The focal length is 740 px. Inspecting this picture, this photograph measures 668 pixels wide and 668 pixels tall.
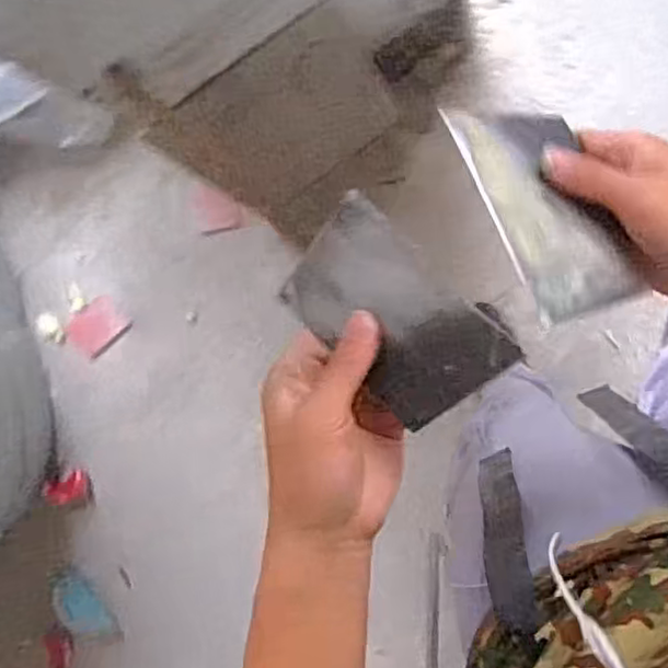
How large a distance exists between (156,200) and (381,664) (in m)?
0.865

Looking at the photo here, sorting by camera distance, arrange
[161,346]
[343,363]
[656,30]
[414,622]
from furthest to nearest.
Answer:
[161,346], [656,30], [414,622], [343,363]

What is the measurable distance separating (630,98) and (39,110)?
1028 millimetres

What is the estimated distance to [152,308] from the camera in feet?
4.716

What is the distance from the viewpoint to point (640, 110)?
127.7 cm

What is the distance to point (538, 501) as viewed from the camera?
1.894 ft

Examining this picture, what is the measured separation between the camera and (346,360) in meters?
0.385

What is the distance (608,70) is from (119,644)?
4.567 ft

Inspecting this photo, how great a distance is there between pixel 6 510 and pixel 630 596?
1182mm

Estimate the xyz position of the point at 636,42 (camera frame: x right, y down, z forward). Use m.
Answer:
(0.548, -0.524, 1.249)

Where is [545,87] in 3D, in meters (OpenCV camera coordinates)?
(0.392, -0.448, 1.294)

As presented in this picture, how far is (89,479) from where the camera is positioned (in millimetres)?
1484

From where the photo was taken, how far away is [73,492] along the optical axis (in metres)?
1.476

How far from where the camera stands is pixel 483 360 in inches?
14.27

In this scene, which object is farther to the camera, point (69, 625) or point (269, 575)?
point (69, 625)

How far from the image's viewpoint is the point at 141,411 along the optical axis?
1469mm

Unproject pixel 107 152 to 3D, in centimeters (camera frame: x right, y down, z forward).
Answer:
(-37.4, -31.6, 138.5)

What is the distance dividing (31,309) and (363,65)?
0.752 metres

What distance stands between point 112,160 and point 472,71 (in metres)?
0.654

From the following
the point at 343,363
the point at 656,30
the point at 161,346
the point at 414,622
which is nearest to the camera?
the point at 343,363

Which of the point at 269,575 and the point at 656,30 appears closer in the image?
the point at 269,575

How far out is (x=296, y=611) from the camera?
398 millimetres

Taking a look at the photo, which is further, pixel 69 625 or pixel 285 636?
pixel 69 625
